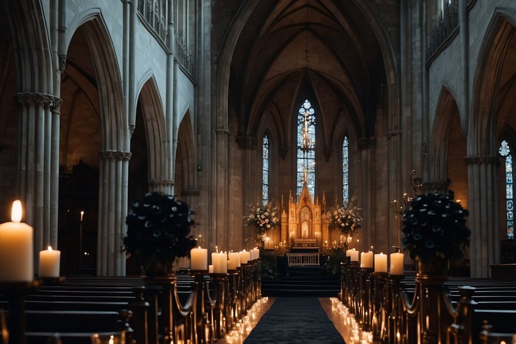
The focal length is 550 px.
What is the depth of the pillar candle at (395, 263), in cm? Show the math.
Opposite edges: (397, 252), (396, 275)
Physical size ≈ 28.3 cm
Apparent size = √((397 - 396)² + (275 - 252)²) = 23 px
Depth = focal length · physical size / apparent size = 550 · 28.3 / 23 = 676.7 cm
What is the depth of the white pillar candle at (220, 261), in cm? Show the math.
Opposite edges: (219, 252), (219, 273)
Physical size ≈ 30.8 cm
Apparent size = 273 - 252 = 21 px
Depth = focal length · physical size / apparent size = 550 · 30.8 / 21 = 806.7 cm
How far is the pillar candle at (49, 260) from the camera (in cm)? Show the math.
Opposite edges: (50, 245), (48, 278)
Physical size ≈ 17.6 cm
Apparent size = √((50 - 48)² + (278 - 245)²) = 33 px
Depth = focal length · physical size / apparent size = 550 · 17.6 / 33 = 293.3 cm
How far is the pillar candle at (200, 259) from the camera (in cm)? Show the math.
Opposite edges: (199, 247), (199, 271)
Physical size ≈ 26.8 cm
Apparent size = 271 - 247 = 24 px
Depth = focal length · physical size / apparent size = 550 · 26.8 / 24 = 614.2 cm
